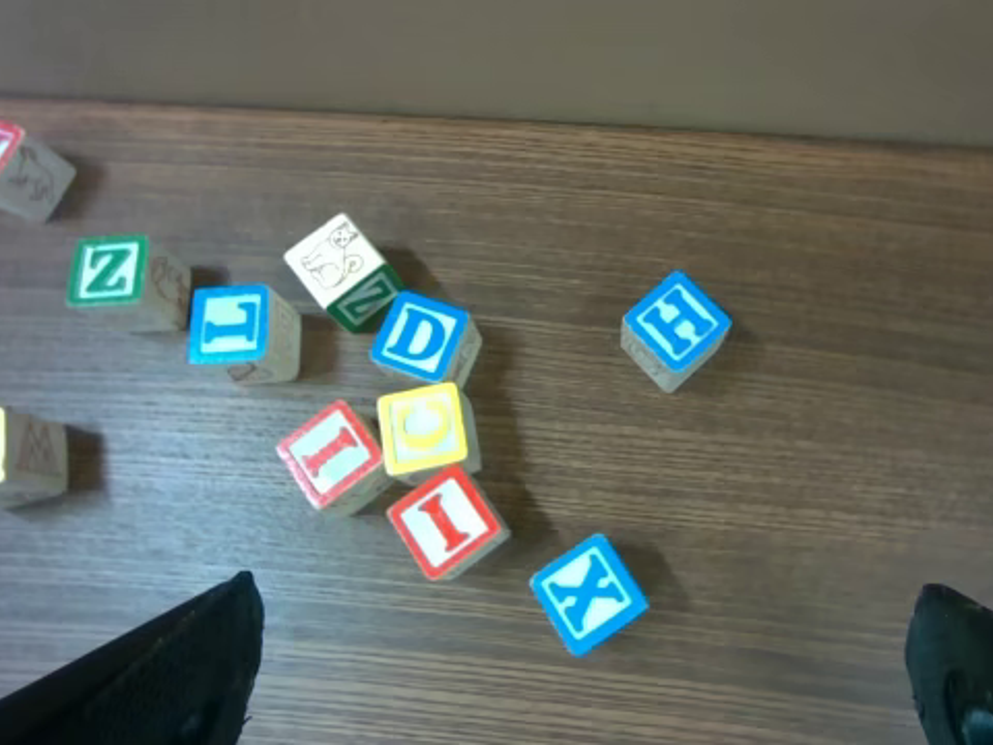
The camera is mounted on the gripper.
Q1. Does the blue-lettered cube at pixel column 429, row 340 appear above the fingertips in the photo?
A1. Yes

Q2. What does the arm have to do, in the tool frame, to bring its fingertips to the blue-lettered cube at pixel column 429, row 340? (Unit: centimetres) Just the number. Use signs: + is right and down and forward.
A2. (-5.9, 2.2, 16.0)

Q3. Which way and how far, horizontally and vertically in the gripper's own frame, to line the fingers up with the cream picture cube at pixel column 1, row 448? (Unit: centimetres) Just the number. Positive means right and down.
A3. (-21.3, 5.5)

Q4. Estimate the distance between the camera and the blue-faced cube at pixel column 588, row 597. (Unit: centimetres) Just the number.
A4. 22.2

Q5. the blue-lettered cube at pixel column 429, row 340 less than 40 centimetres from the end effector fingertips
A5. Yes

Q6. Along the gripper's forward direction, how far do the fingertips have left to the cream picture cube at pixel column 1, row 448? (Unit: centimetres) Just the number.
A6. 13.4

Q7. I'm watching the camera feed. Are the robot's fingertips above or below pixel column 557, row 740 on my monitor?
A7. Above

